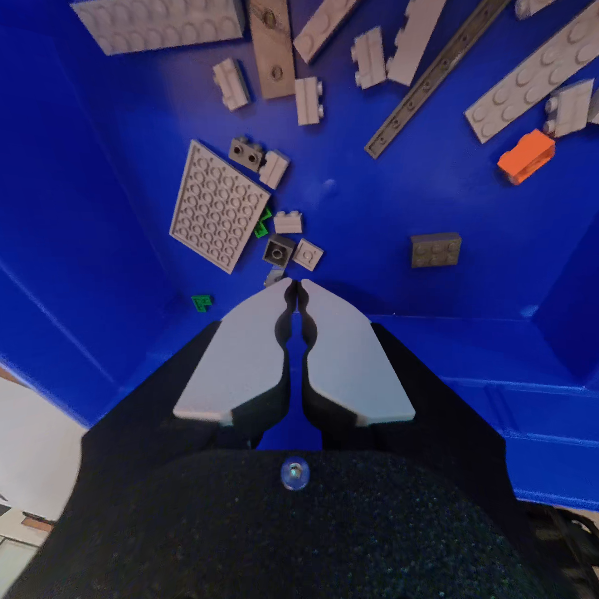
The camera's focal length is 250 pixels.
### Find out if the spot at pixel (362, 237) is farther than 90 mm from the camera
Yep

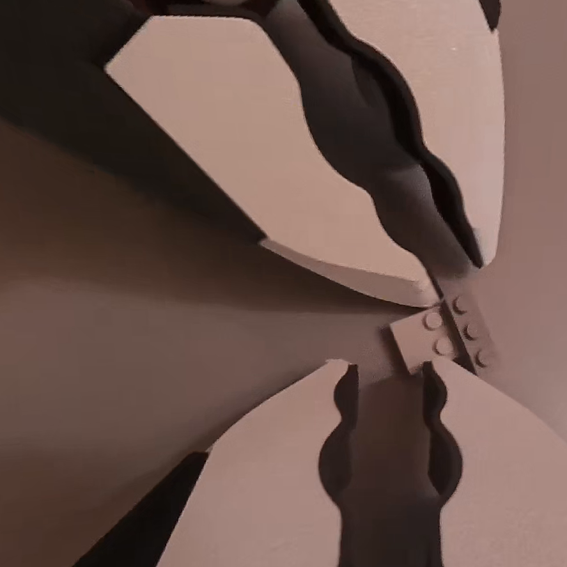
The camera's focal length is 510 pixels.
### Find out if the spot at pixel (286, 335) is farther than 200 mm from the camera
Nope

